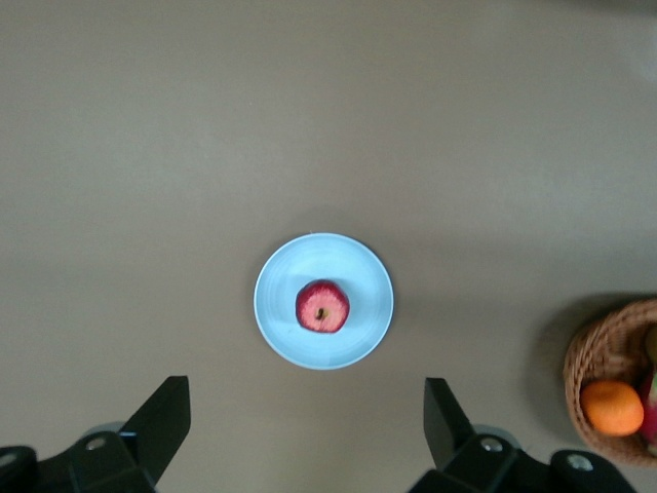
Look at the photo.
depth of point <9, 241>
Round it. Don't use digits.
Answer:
Fifty-eight centimetres.
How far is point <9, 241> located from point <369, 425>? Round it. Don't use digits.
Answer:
Sixty-one centimetres.
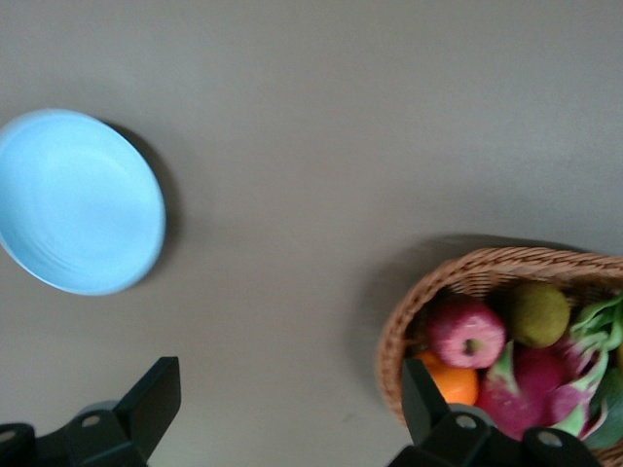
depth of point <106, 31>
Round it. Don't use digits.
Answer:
Thirty-eight centimetres.
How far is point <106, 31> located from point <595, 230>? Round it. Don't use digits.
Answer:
Fifty-five centimetres.
